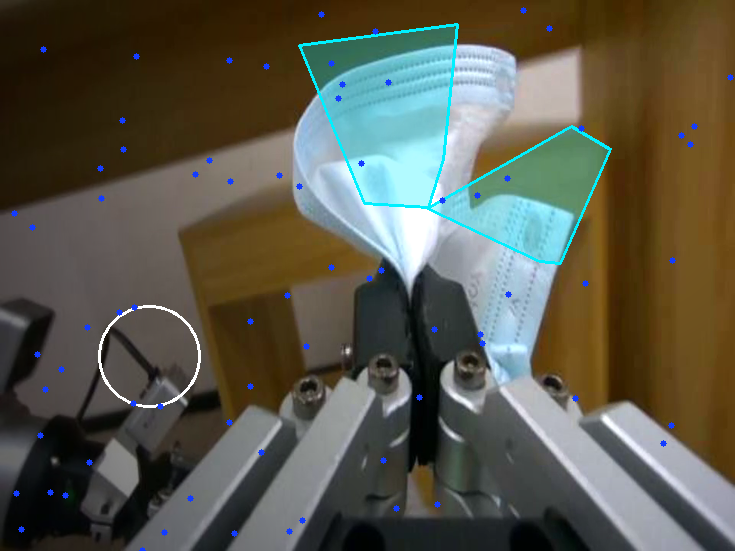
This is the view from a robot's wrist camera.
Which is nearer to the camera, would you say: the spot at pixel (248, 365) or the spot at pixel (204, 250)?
the spot at pixel (204, 250)

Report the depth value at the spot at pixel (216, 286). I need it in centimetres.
48.2cm

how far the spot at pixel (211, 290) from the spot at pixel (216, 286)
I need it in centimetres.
0.7cm

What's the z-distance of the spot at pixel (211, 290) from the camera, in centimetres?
48.1cm

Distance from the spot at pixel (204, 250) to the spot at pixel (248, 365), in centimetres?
14.8cm

